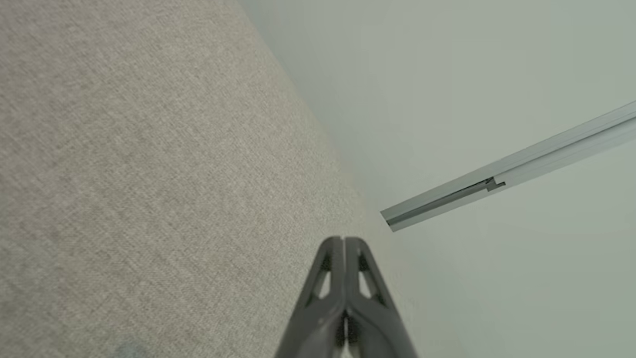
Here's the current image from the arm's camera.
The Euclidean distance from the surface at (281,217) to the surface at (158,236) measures 9.3cm.
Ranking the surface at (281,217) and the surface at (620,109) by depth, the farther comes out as the surface at (620,109).
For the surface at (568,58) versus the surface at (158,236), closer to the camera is the surface at (158,236).
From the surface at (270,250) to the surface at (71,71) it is 12.9cm.
